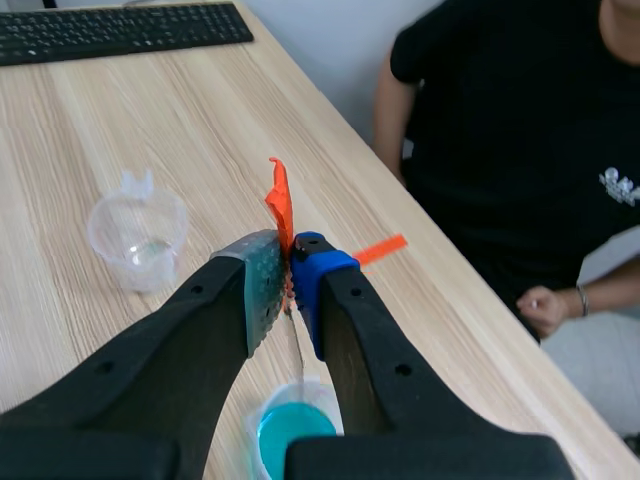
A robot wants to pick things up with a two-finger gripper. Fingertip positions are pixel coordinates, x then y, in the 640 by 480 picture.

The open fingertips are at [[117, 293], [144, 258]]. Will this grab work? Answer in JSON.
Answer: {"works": true}

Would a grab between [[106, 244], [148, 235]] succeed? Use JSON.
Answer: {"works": false, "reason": "too_narrow"}

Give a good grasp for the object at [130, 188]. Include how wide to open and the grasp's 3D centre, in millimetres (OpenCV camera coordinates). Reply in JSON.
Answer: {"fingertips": [[159, 230], [196, 222]], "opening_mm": 40, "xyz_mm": [-163, -13, 430]}

